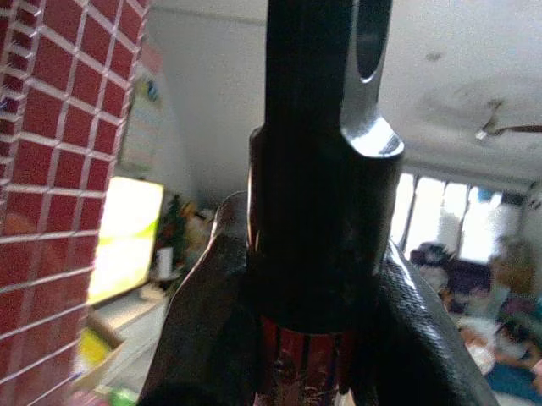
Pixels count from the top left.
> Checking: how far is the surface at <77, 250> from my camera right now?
The surface at <77, 250> sits about 422 mm away.
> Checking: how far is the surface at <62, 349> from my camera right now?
The surface at <62, 349> sits about 432 mm away.
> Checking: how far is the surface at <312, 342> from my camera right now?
The surface at <312, 342> sits about 60 mm away.
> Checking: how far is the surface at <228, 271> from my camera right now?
The surface at <228, 271> sits about 64 mm away.
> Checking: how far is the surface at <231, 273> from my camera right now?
The surface at <231, 273> sits about 63 mm away.
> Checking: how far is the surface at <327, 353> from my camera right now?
The surface at <327, 353> sits about 62 mm away.
